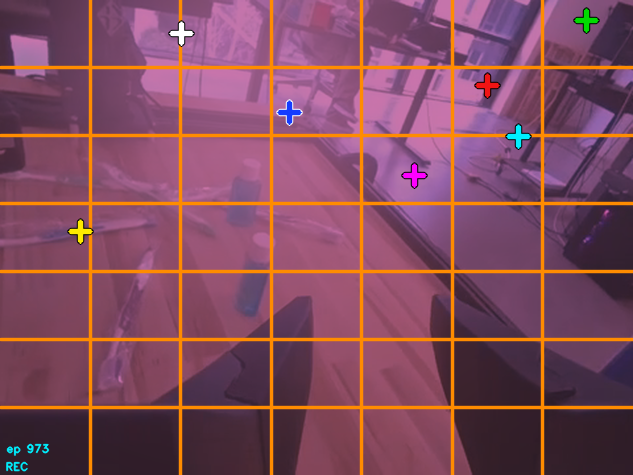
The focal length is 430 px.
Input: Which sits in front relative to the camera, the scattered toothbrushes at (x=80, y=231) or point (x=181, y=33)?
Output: It's the scattered toothbrushes at (x=80, y=231).
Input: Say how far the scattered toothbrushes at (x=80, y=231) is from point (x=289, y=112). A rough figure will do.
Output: Close to 0.6 meters.
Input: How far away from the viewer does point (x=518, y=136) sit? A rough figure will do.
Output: Maybe 4.9 meters.
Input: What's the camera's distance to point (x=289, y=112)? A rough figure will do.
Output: 0.9 meters from the camera.
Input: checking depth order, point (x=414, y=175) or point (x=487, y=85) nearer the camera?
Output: That would be point (x=414, y=175).
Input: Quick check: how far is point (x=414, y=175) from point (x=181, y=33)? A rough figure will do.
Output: Somewhere around 2.2 meters.
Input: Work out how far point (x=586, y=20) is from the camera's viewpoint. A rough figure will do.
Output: 4.9 meters or so.
